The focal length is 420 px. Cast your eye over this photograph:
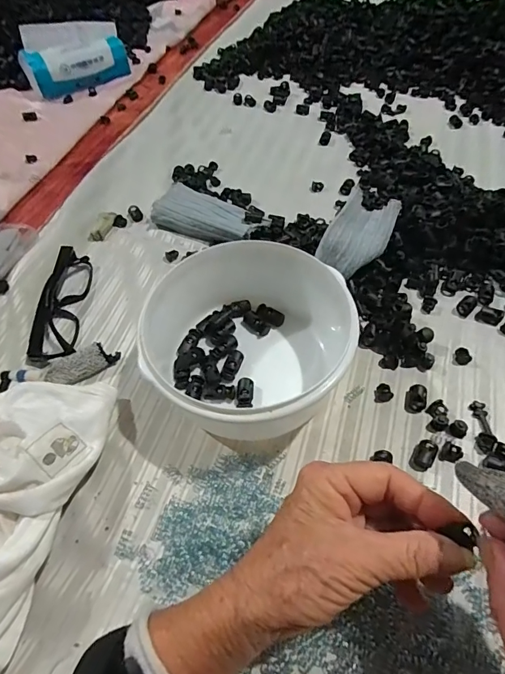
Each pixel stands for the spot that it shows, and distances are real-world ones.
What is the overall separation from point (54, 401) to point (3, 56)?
30.51 inches

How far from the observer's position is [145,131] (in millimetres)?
625

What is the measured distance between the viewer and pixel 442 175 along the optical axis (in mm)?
469

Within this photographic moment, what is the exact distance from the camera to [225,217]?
0.453m

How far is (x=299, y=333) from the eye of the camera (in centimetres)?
38.9

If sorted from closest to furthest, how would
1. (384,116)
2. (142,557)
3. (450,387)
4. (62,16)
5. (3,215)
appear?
(142,557)
(450,387)
(3,215)
(384,116)
(62,16)

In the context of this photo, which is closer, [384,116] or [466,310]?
[466,310]

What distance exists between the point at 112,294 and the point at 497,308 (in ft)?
1.238

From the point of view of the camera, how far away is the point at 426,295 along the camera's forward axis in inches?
16.02

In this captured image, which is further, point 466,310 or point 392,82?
point 392,82

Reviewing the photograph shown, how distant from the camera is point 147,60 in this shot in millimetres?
774

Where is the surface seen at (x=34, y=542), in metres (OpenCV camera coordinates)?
(-0.140, 0.132, 0.270)

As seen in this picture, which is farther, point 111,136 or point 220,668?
point 111,136

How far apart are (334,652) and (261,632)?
3.40 inches

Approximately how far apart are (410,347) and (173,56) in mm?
736

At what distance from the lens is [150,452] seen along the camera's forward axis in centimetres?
33.6

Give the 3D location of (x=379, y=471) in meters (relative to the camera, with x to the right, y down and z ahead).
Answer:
(0.069, 0.074, 0.230)

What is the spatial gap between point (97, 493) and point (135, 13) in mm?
993

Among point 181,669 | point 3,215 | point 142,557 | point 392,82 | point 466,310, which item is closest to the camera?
point 181,669

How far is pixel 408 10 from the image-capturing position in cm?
68.9

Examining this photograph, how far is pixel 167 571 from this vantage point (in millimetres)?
285

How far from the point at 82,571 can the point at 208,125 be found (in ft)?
1.903

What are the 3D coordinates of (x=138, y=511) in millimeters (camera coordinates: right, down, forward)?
(-84, 129, 310)
